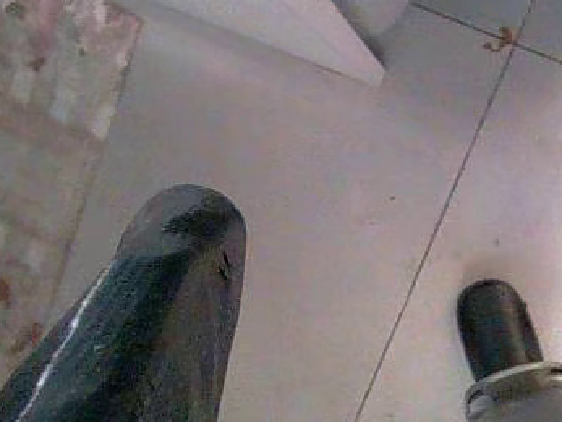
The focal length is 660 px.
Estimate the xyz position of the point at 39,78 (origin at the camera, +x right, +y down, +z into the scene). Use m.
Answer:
(-0.276, -0.154, 0.806)

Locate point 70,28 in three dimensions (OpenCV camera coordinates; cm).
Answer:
(-23.8, -21.0, 79.1)

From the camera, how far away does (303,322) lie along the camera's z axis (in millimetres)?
693

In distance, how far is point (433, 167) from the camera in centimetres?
64.2

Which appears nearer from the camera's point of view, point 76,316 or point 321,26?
point 76,316

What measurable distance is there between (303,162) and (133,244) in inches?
23.72

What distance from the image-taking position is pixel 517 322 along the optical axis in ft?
1.97

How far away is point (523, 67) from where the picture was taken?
2.030 feet

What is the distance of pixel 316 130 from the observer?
67.8cm

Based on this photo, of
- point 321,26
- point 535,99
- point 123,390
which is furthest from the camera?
point 535,99

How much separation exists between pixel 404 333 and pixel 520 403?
363 millimetres

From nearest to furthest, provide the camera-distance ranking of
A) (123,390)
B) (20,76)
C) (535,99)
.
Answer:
(123,390)
(535,99)
(20,76)

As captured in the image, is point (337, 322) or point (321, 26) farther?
point (337, 322)

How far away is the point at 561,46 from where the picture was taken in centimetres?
60.9

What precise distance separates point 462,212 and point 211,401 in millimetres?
582

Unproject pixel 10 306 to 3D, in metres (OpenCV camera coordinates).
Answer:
(-0.318, 0.113, 0.843)

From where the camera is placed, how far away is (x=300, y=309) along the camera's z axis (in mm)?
693

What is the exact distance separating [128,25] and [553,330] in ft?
1.80

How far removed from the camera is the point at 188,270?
0.08 meters

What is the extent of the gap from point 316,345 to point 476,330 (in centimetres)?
17.0

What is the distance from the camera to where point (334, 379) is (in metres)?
0.69

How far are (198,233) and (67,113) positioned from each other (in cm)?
76.2

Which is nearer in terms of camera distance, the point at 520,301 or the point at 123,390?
the point at 123,390
